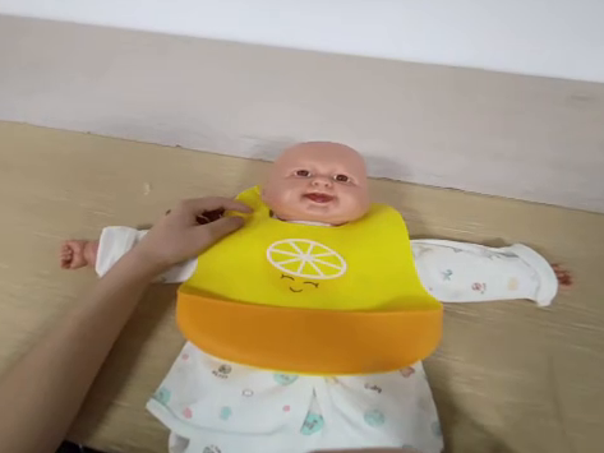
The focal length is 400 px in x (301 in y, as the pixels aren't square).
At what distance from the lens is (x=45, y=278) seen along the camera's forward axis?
41.4 centimetres

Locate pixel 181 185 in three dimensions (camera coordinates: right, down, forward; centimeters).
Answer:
(-15.6, -6.9, 50.0)

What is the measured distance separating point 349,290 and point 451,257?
14.4 centimetres

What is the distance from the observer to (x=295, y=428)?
31.2 cm

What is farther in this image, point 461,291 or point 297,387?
point 461,291

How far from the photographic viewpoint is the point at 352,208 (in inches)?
15.61

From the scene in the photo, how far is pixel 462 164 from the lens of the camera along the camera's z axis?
1.853 ft

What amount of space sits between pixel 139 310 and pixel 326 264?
187 millimetres

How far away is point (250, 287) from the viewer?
35.7 cm

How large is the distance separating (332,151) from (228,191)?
0.523 feet

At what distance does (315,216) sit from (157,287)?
0.593 feet

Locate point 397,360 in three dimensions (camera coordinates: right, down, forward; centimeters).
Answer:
(6.9, 12.5, 33.3)

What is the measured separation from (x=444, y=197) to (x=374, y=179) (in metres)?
0.09

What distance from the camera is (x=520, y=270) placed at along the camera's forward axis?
17.01 inches

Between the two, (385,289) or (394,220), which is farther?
(394,220)

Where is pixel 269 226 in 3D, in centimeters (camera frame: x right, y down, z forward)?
(-3.4, -0.2, 41.9)

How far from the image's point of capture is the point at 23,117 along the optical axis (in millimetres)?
557

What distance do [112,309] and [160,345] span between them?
7.8 cm

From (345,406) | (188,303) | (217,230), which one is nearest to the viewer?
(345,406)

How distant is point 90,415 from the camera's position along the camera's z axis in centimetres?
35.8

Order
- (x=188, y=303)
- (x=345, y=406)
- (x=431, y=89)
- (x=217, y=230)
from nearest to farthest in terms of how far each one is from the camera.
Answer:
(x=345, y=406) < (x=188, y=303) < (x=217, y=230) < (x=431, y=89)

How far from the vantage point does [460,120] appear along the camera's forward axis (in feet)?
1.96
